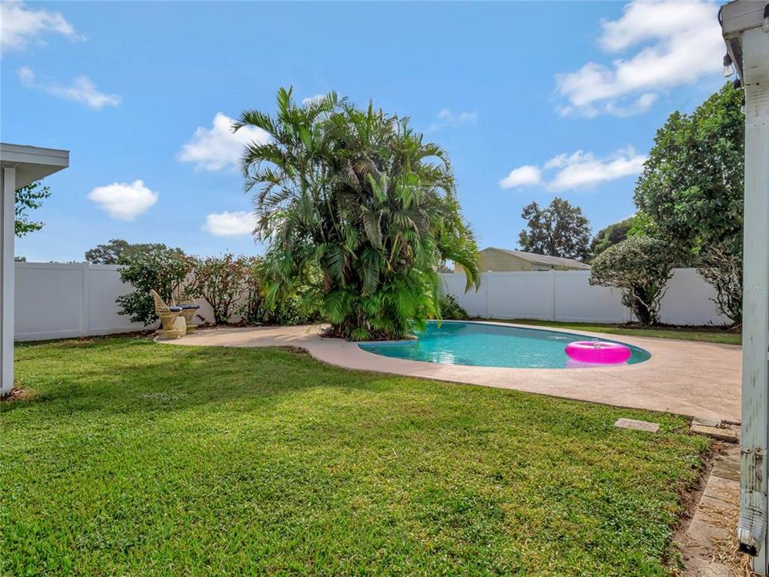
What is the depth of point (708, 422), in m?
4.059
